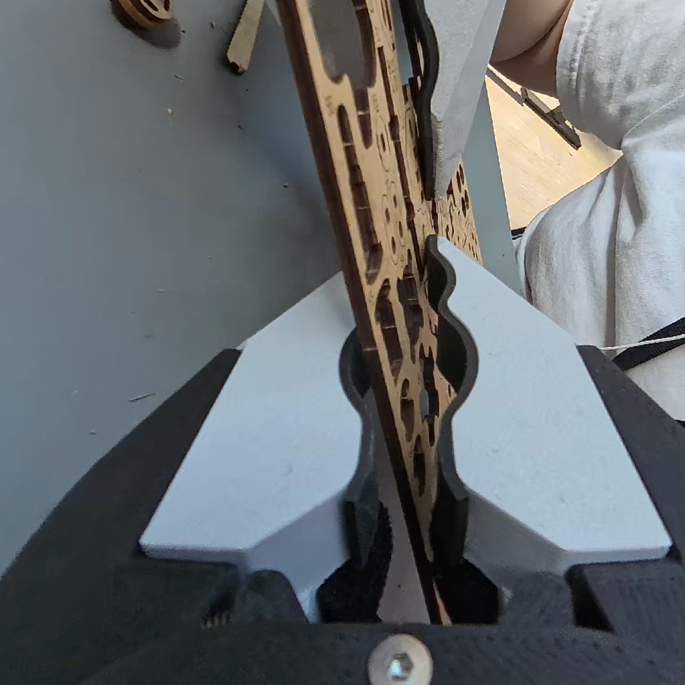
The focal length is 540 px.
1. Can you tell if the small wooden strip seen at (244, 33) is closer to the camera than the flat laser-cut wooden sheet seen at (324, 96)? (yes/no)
No
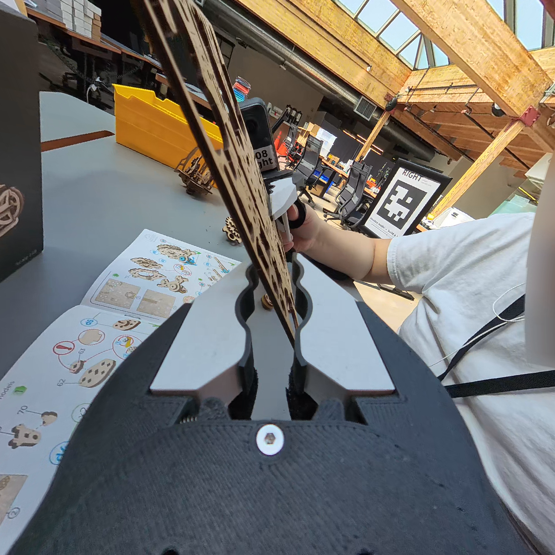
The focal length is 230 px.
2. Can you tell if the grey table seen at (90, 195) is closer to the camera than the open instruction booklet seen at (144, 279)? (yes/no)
No
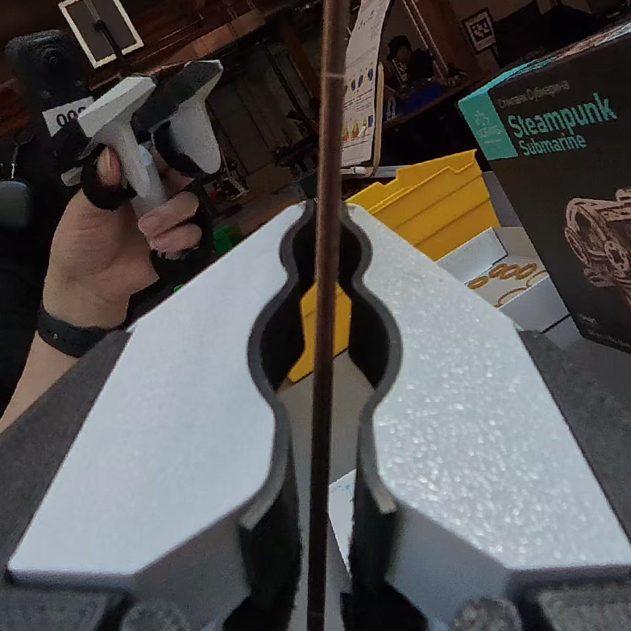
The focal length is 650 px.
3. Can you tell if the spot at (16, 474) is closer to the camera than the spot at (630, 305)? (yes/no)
Yes
